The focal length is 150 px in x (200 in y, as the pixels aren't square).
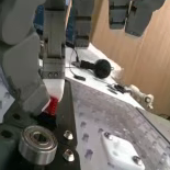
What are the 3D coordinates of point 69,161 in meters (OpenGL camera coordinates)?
(-0.012, -0.044, -0.113)

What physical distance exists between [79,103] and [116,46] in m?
2.449

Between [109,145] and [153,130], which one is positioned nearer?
[109,145]

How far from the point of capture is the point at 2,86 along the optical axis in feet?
0.622

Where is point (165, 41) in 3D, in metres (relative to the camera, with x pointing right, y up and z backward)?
(1.415, 0.588, -2.756)

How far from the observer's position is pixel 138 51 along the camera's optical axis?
2.685 metres

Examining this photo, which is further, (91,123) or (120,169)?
(91,123)

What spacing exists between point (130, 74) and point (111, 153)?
270.1 cm

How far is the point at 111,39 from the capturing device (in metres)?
2.540

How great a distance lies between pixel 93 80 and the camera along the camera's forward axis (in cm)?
84.7

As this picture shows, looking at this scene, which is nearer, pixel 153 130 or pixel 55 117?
pixel 55 117

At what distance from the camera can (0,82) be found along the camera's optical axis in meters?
0.195

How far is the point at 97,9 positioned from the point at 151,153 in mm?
2575

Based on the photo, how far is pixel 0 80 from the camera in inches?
7.87

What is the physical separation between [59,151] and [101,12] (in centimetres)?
249.5

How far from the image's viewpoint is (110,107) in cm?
30.7

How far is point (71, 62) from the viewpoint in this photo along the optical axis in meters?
1.069
